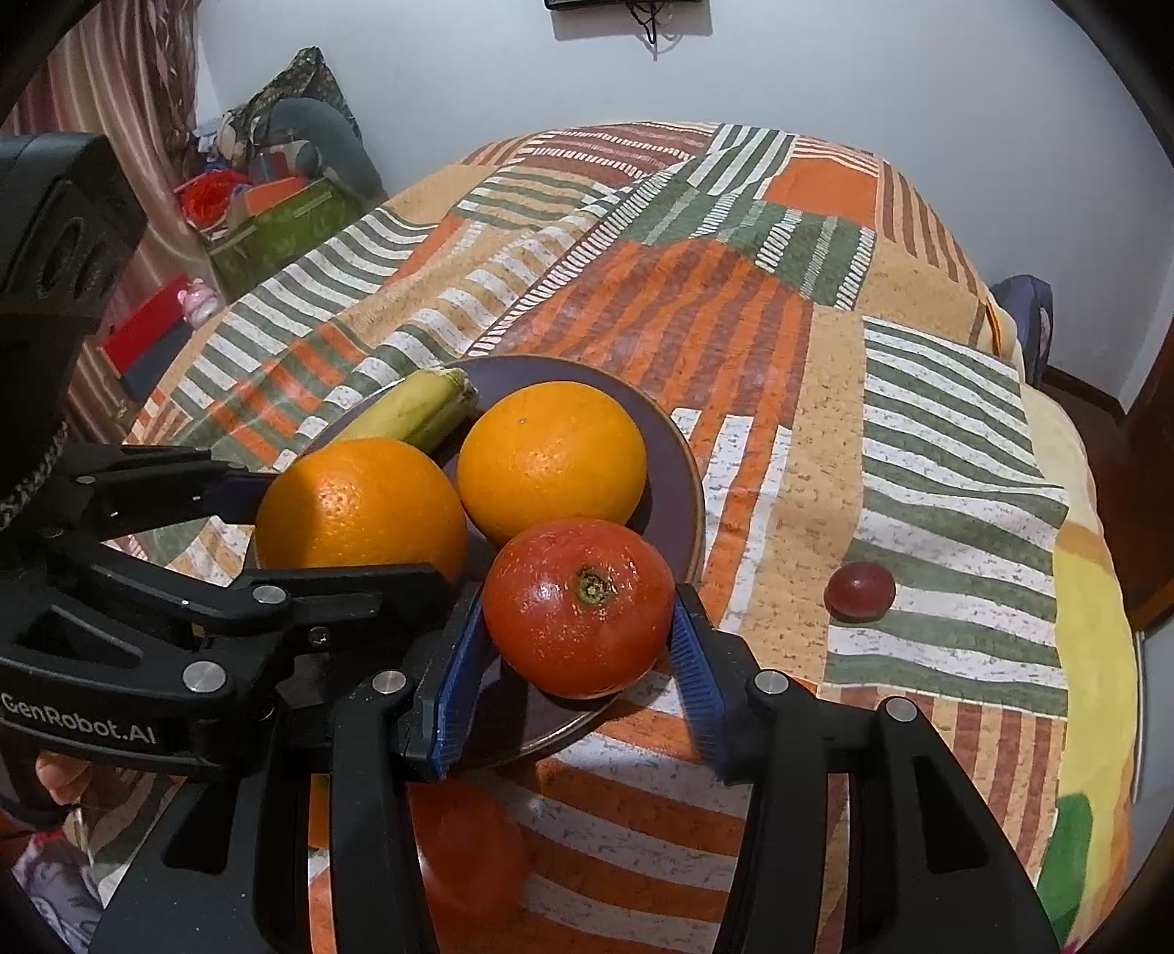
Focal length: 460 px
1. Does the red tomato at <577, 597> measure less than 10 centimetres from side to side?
yes
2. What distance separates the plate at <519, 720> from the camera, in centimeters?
11.6
